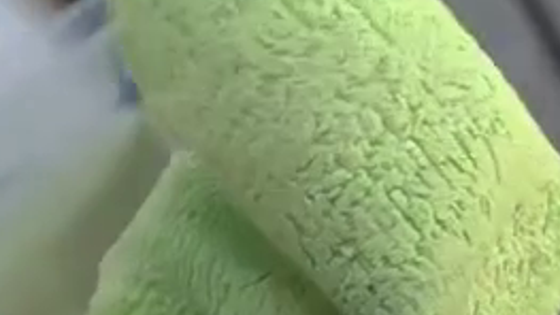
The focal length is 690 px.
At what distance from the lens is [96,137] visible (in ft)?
1.23

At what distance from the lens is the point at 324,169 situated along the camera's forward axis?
0.10 meters

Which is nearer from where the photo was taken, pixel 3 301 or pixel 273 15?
pixel 273 15

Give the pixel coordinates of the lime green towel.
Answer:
(341, 201)

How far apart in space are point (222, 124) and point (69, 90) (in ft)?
0.94

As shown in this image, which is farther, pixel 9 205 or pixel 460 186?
pixel 9 205

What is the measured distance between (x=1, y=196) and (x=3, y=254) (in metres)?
0.03

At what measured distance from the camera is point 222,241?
110mm

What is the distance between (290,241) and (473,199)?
0.03 metres

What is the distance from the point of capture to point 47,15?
0.38m

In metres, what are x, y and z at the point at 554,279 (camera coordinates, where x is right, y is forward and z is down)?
(0.046, 0.110, 0.020)

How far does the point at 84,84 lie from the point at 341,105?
0.30m

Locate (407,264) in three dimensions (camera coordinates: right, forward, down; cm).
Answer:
(1.7, 9.1, 1.4)

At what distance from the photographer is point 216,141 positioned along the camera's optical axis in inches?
4.29

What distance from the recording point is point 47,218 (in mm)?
351

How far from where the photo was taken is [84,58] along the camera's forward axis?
1.258ft

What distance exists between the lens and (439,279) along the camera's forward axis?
9.1 centimetres
